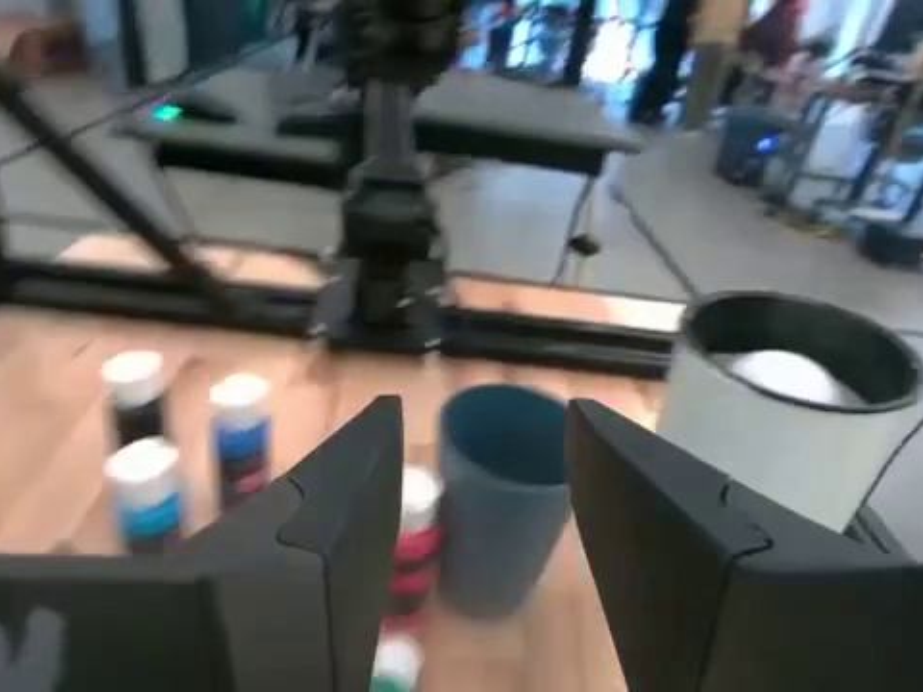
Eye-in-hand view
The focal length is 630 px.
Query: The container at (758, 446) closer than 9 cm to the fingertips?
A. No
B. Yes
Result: A
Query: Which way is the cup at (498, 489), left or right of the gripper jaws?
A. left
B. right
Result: B
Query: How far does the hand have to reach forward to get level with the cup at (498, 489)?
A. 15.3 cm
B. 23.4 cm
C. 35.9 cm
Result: A
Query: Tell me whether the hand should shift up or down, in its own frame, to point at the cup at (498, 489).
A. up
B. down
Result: B
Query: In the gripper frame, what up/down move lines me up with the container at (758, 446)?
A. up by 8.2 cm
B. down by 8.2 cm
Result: B
